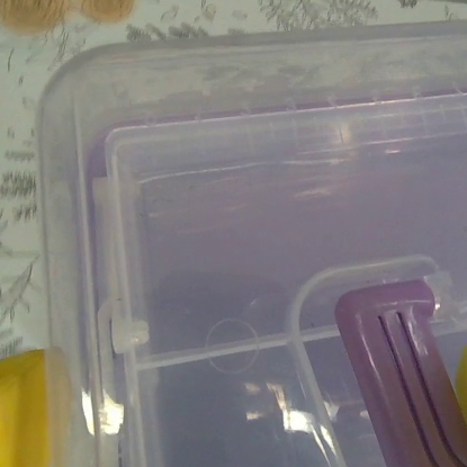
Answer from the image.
If something were placed exactly halfway between the lid and the purple handle, would it appear to the right of the lid? Return JSON. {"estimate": "yes"}
Hooking the purple handle and towing it rightward across the picture would take it which way, away from the centre or toward the centre? Return JSON. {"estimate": "away from the centre"}
Does a band rising from the image's bottom edge touch the purple handle before it touches the lid? Return JSON. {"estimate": "yes"}
Stretching a string straight from the camera to each, which of the purple handle or the lid needs more string? Return JSON. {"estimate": "the lid"}
Rejecting the object shown higher in the frame, which of the purple handle or the lid would be chosen? Return JSON. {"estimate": "the purple handle"}
At a constant speed, which of the purple handle or the lid would the camera reach sooner if heading straight for it? Return JSON. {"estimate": "the purple handle"}
